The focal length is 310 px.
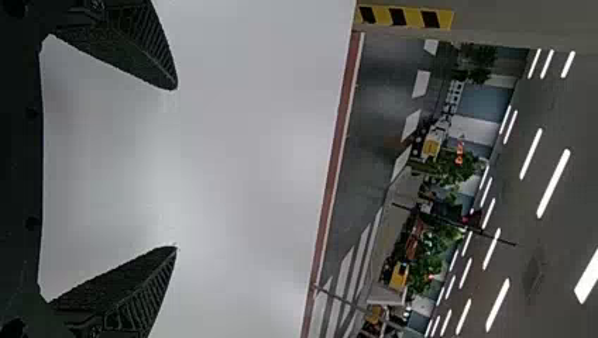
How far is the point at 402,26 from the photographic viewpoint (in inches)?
74.71

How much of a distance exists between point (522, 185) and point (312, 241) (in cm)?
828.3

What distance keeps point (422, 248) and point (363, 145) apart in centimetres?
781.8

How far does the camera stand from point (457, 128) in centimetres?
1111.8

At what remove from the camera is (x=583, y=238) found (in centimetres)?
379.7

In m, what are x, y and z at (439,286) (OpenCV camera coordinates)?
(4.663, 3.962, 10.094)

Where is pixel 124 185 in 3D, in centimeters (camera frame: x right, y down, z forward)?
(-12.2, 1.2, 21.3)

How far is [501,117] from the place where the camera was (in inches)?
417.28

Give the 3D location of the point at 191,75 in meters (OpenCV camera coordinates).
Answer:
(-0.084, -0.072, 0.238)

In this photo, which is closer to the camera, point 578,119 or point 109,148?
point 109,148

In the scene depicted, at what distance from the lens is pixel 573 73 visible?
6.062 meters

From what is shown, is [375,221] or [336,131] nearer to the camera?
[336,131]

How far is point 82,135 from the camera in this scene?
18.0 centimetres

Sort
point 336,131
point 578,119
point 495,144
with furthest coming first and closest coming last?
1. point 495,144
2. point 578,119
3. point 336,131

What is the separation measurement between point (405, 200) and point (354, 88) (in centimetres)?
621.8

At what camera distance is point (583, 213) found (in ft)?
13.139

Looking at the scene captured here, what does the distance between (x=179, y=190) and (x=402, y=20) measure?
196.6 cm

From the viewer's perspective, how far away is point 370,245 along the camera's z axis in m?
6.238

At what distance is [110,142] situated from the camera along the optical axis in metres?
0.196

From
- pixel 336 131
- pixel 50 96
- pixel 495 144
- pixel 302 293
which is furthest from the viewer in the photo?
pixel 495 144

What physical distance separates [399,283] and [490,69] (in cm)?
813.6

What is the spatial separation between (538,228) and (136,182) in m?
6.755

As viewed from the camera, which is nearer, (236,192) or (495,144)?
(236,192)
